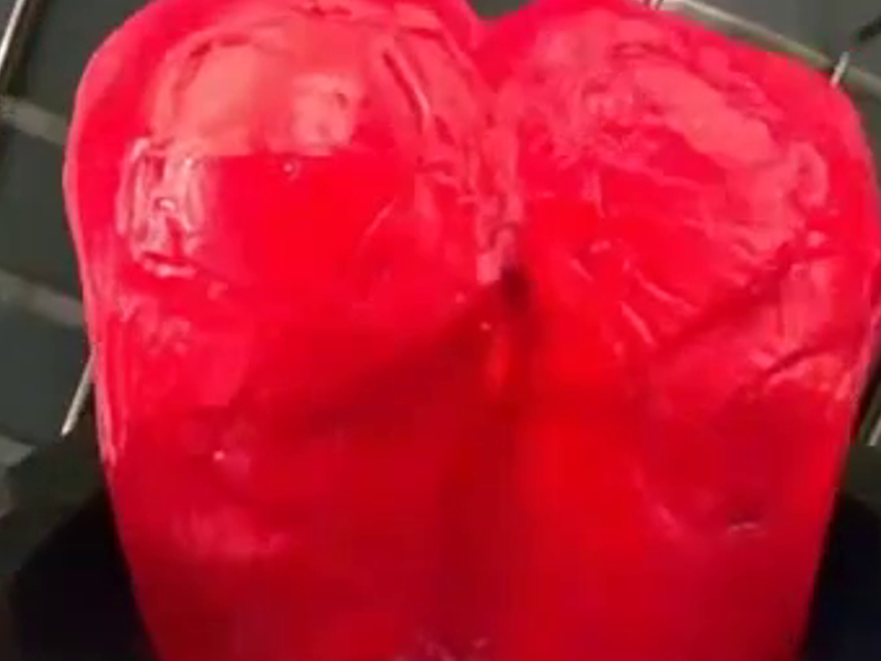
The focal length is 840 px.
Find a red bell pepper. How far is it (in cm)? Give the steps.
Pixel: (488, 250)
Edges: (91, 331), (877, 331)
Apparent size = 877 − 91 = 786 px
Physical size ≈ 6.2 cm
Depth = focal length × physical size ÷ apparent size = 840 × 6.2 ÷ 786 = 6.6 cm
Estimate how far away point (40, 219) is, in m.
0.130
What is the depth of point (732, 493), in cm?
6.4
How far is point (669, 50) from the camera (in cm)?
6.4
